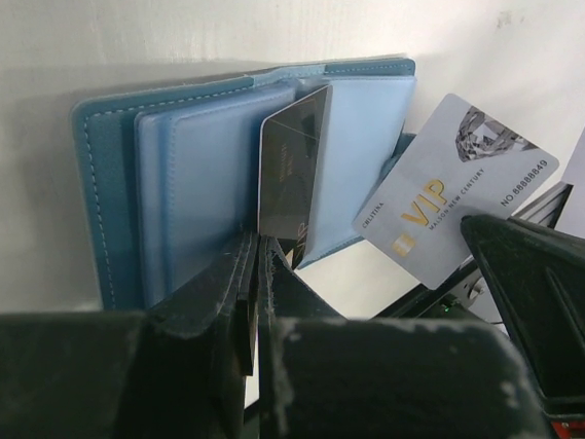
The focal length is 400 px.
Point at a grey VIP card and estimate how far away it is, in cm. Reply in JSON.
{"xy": [467, 166], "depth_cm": 18.0}
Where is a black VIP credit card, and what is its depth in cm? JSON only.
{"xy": [291, 131], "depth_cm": 14.2}
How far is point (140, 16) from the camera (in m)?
0.111
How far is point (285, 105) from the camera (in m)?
0.138
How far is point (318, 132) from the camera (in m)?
0.157
